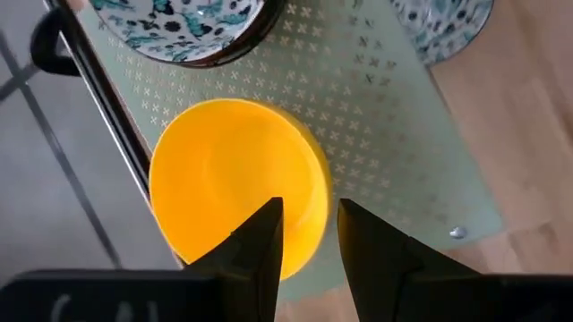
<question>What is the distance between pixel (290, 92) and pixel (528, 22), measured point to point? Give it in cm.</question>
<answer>Just about 26.9cm.</answer>
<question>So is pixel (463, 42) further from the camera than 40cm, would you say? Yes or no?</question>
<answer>no</answer>
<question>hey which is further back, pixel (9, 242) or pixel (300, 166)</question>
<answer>Pixel (9, 242), by depth.</answer>
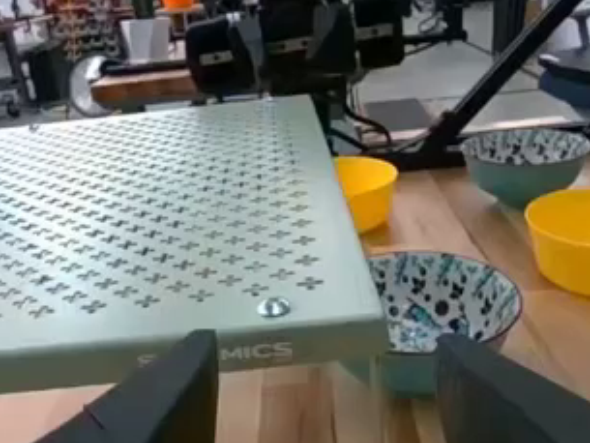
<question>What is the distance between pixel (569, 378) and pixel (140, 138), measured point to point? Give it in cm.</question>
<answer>Just about 29.7cm.</answer>
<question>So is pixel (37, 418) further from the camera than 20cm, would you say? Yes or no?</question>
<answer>yes</answer>
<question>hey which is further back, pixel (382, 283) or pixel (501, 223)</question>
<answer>Pixel (501, 223), by depth.</answer>
